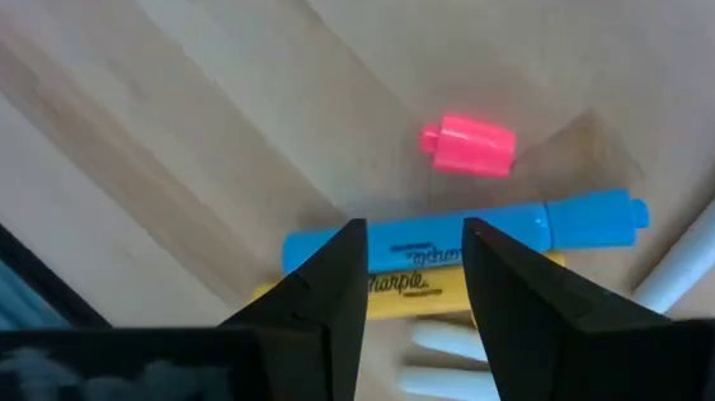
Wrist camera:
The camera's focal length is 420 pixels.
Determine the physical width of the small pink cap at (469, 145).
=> 1.7 cm
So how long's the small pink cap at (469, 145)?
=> 3.1 cm
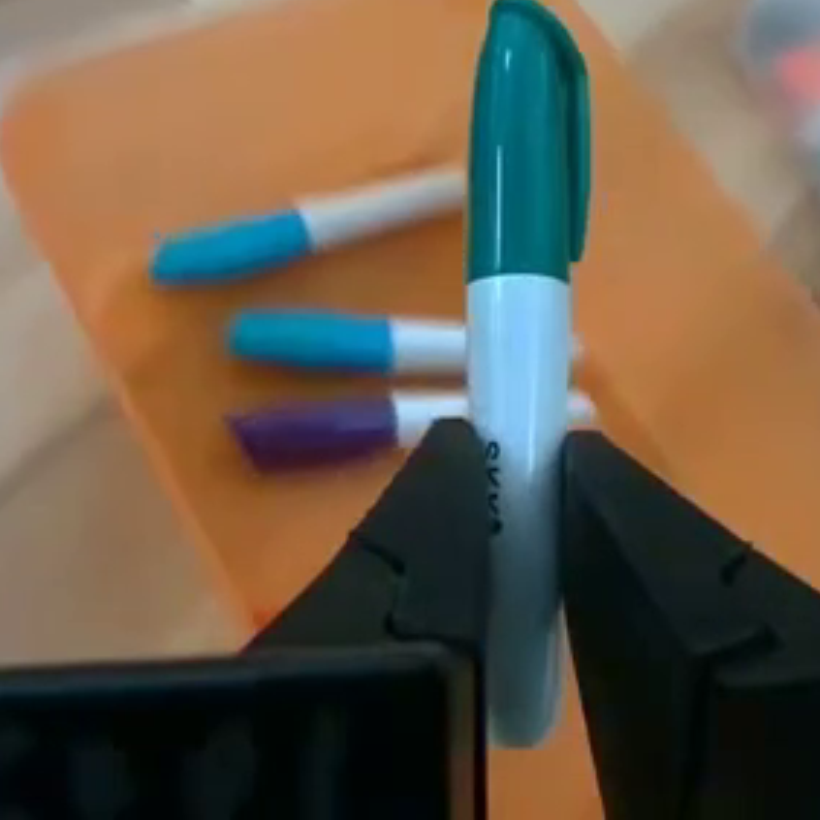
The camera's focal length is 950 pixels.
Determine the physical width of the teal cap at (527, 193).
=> 1.3 cm
